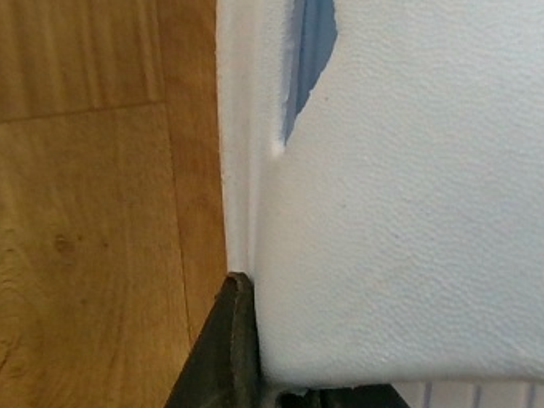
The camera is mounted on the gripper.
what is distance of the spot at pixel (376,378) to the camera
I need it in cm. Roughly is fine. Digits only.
7
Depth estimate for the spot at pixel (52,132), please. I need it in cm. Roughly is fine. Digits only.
25
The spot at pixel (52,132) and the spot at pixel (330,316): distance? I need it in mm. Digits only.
204
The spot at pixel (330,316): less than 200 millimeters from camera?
Yep.
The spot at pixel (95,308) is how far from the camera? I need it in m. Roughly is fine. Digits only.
0.27
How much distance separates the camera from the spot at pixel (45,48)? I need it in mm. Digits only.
237
